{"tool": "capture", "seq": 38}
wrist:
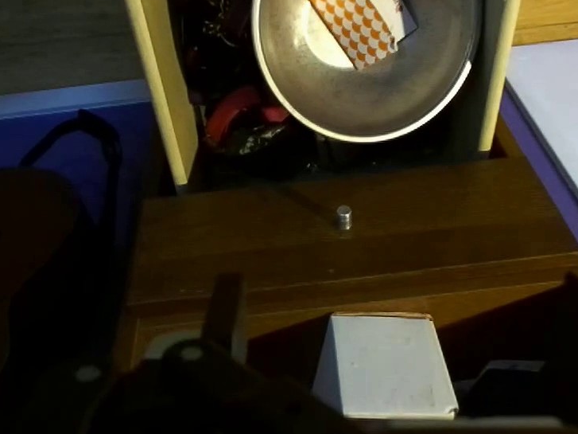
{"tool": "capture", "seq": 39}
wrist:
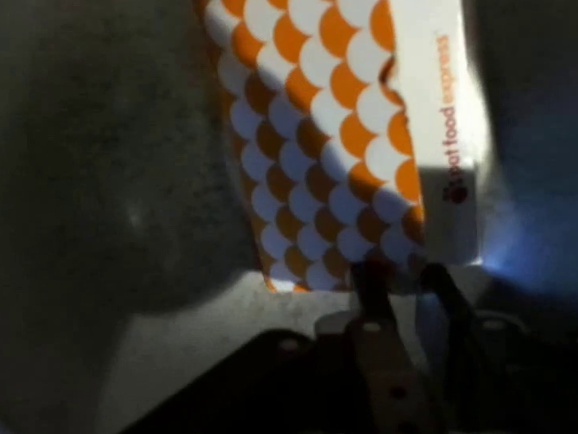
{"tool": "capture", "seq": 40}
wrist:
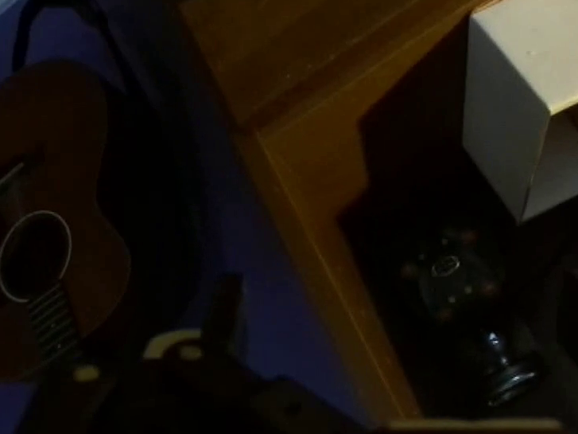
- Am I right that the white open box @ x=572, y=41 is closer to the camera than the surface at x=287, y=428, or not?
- No
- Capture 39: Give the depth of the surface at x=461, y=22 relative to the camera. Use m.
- About 0.137 m
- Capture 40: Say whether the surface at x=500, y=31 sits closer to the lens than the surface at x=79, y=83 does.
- Yes
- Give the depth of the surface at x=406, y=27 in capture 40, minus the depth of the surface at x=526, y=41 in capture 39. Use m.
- 0.216 m
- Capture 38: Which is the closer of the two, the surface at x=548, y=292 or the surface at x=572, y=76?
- The surface at x=548, y=292
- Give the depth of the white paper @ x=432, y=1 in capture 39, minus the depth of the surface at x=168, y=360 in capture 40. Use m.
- 0.022 m
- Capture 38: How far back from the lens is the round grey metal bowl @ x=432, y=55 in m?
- About 0.531 m
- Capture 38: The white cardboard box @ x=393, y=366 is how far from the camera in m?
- About 0.417 m
